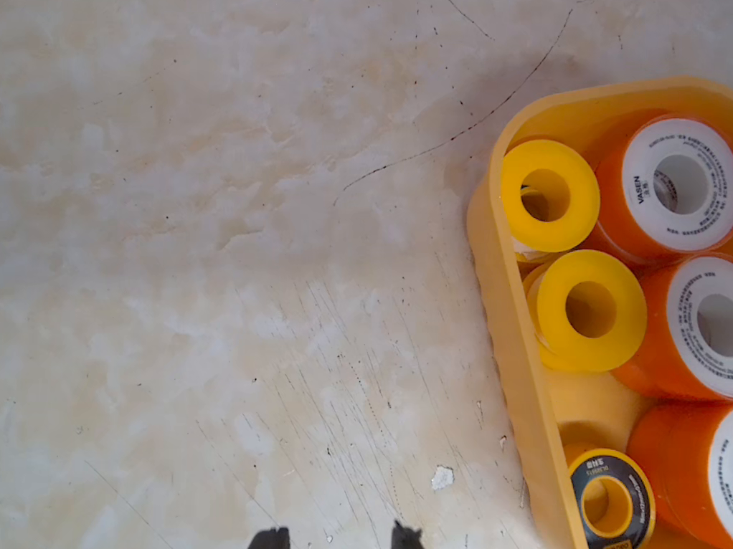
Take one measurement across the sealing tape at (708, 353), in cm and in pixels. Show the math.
Actual span ≈ 6.7 cm
Opposite edges: (698, 399), (703, 256)
Span in pixels = sqrt((703 - 698)^2 + (399 - 256)^2) = 143 px
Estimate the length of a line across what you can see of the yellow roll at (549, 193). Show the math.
Actual span ≈ 5.7 cm
Opposite edges: (535, 140), (565, 251)
Span in pixels = sqrt((565 - 535)^2 + (251 - 140)^2) = 115 px
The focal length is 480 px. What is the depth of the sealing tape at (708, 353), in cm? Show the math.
Distance from the camera = focal length * actual span / span in pixels = 480 * 6.7 / 143 = 22.5 cm
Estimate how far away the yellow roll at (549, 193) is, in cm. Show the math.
Distance from the camera = focal length * actual span / span in pixels = 480 * 5.7 / 115 = 23.8 cm
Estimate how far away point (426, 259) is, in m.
0.284
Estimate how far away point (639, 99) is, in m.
0.245
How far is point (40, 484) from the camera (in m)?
0.246
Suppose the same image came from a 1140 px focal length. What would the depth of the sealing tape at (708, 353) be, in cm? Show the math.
Distance from the camera = focal length * actual span / span in pixels = 1140 * 6.7 / 143 = 53.4 cm
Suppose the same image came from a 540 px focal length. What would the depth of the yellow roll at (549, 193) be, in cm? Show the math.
Distance from the camera = focal length * actual span / span in pixels = 540 * 5.7 / 115 = 26.8 cm
